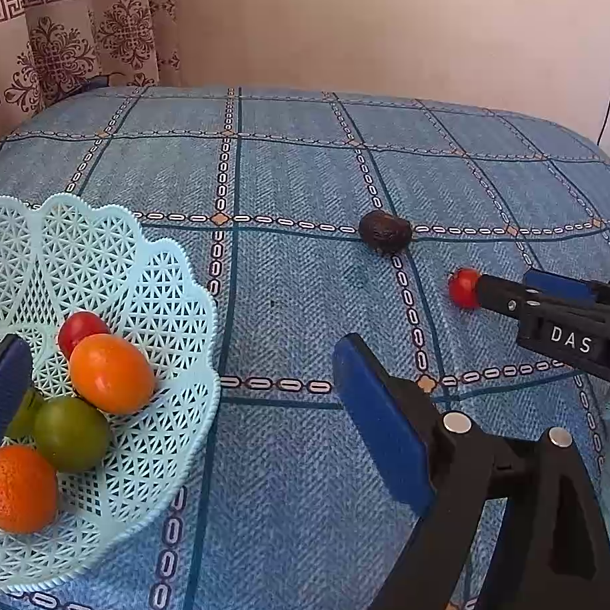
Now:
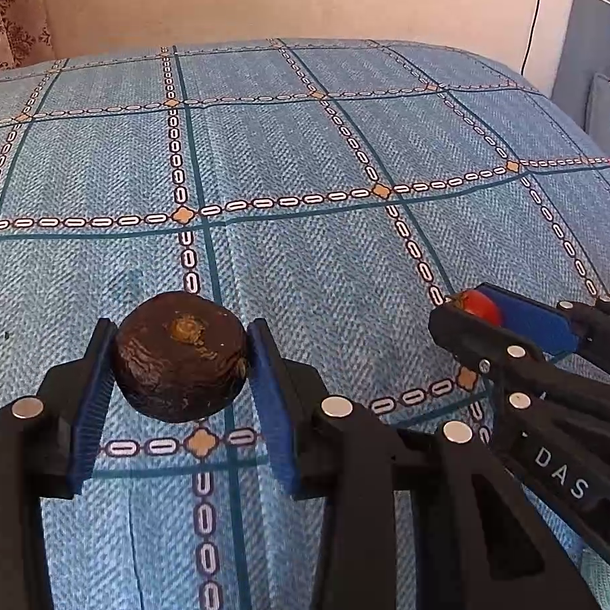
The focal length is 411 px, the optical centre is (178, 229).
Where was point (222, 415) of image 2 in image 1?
[436, 366]
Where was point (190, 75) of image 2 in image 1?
[359, 121]
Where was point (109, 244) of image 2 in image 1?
[337, 244]
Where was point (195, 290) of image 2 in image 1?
[405, 283]
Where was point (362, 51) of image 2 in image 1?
[484, 119]
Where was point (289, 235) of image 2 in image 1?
[459, 253]
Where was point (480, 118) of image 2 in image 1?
[574, 184]
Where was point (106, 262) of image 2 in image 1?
[338, 257]
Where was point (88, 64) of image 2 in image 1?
[265, 96]
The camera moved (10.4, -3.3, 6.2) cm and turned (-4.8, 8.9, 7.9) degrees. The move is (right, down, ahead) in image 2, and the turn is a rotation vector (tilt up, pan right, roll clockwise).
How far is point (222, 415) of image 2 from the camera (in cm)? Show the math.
In image 1: (436, 366)
Lens distortion: too large to triangulate
Depth by eye ≈ 15.1 cm
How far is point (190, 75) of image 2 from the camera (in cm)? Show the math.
In image 1: (359, 121)
Lens distortion: too large to triangulate
Depth by eye ≈ 36.4 cm
